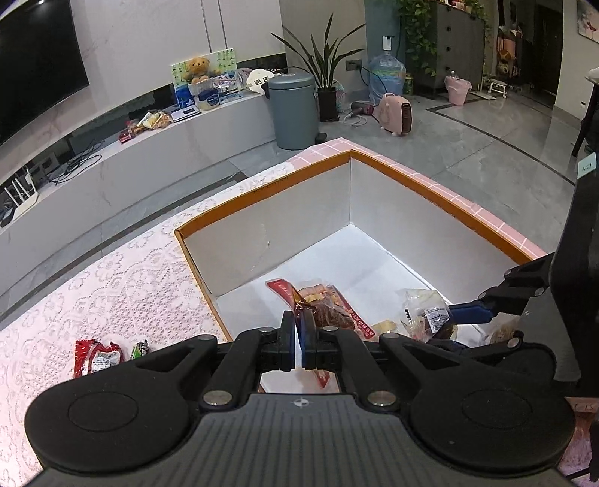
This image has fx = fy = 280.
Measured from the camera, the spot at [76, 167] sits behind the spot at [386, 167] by 0.8 meters.
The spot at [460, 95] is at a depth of 1.9 meters.
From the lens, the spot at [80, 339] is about 0.3 meters away.
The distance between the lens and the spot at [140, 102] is 1.2 meters.
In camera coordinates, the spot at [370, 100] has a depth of 2.0 meters.
